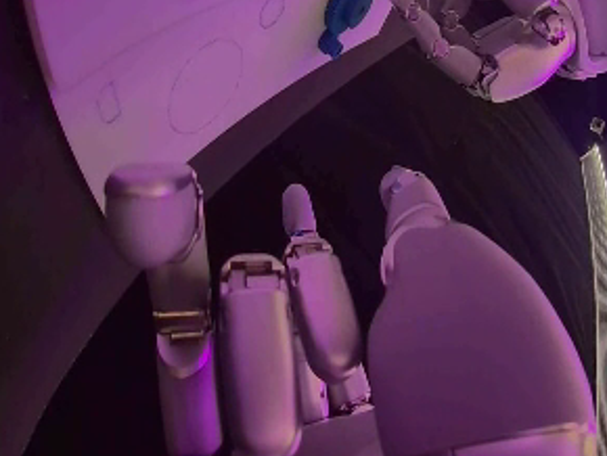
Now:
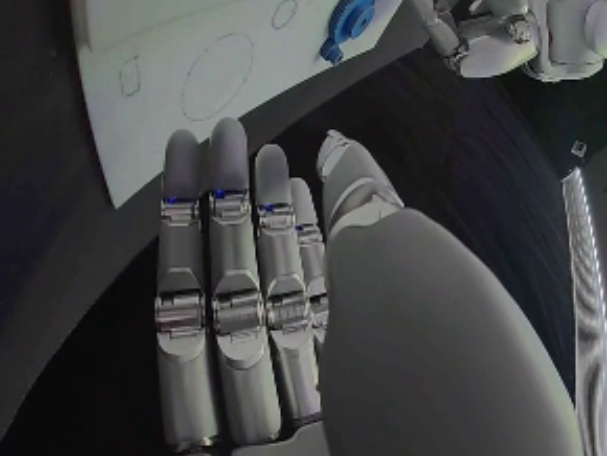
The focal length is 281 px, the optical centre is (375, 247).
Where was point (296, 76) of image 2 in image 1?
[293, 73]
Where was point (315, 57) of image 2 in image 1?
[312, 51]
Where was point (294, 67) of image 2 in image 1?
[290, 65]
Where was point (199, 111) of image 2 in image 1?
[190, 124]
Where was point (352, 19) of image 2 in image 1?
[350, 8]
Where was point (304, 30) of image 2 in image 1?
[297, 25]
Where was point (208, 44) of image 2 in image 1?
[189, 56]
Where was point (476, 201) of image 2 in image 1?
[492, 183]
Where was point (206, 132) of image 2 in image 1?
[201, 143]
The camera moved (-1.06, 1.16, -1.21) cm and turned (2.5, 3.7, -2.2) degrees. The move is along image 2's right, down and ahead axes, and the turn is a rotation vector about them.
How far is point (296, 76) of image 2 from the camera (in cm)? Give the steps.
Same point in image 1: (293, 73)
Lens distortion: too large to triangulate
Depth ≈ 27.7 cm
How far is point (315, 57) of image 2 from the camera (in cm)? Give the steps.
Same point in image 1: (312, 51)
Lens distortion: too large to triangulate
Depth ≈ 28.1 cm
